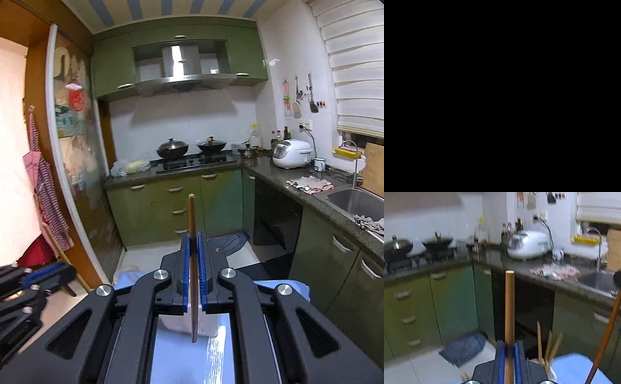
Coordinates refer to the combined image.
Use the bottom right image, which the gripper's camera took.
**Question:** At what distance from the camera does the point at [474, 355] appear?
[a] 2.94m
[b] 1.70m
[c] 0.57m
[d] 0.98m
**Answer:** b

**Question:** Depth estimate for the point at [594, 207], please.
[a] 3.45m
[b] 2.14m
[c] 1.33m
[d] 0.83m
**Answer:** c

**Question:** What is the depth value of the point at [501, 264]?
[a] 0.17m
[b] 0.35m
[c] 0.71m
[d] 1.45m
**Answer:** d

